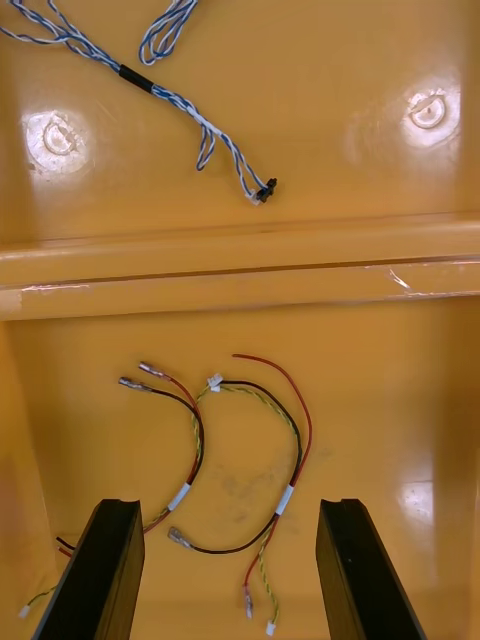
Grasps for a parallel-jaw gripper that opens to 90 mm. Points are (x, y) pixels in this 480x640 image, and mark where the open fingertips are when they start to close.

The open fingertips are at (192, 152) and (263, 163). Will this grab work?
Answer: No

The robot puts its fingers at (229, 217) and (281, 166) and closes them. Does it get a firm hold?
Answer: No

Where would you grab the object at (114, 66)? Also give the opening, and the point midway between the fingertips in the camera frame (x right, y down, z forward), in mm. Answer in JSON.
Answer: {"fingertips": [[178, 143], [217, 91]], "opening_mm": 35, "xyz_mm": [-19, -111, 216]}

